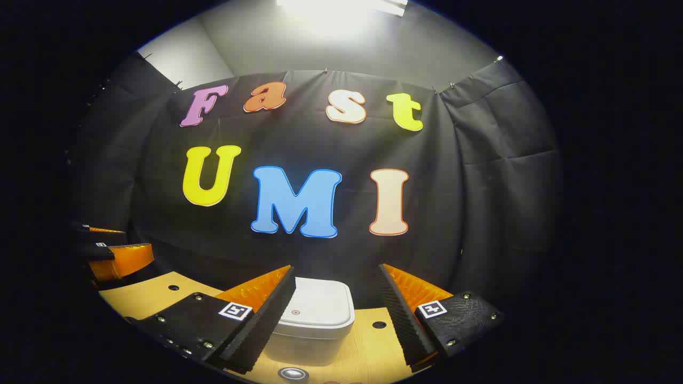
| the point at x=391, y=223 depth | 646 mm. |
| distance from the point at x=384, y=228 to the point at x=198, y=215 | 777 mm. |
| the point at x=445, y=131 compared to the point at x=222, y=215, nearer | The point at x=222, y=215. |
